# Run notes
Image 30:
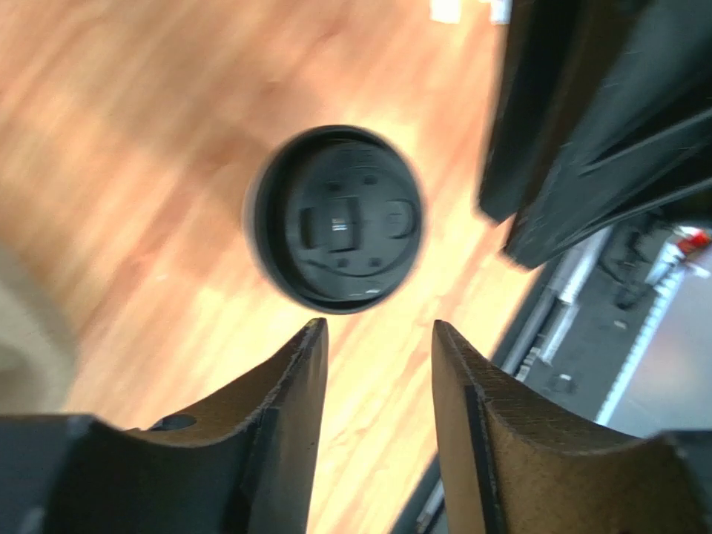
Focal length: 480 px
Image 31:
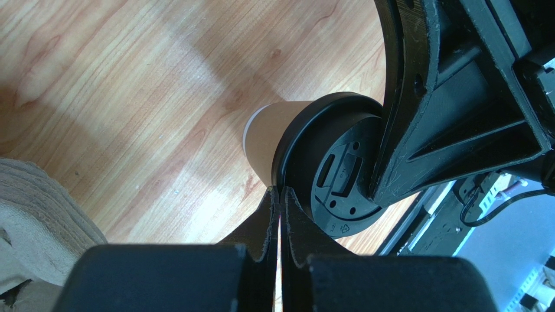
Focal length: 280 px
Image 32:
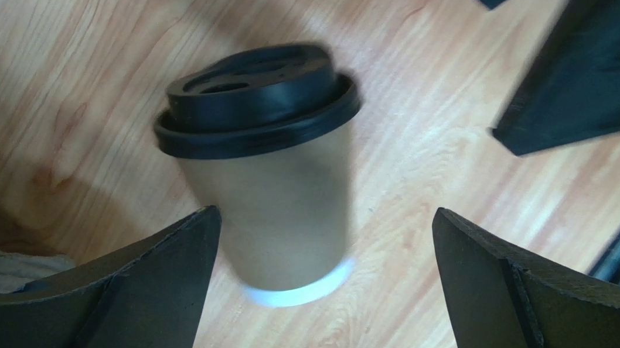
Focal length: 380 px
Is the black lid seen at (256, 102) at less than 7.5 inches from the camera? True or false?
true
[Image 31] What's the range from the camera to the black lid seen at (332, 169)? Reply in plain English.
About 5.6 inches from the camera.
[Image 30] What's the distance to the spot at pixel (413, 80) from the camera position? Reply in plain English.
Looks like 13.4 inches.
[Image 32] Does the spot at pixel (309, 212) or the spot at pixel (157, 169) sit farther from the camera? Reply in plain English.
The spot at pixel (157, 169), I'd say.
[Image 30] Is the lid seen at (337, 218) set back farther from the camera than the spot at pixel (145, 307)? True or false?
false
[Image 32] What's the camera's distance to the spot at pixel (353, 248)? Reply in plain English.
That's 9.8 inches.
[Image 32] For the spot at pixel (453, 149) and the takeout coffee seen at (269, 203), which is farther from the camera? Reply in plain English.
It would be the spot at pixel (453, 149).
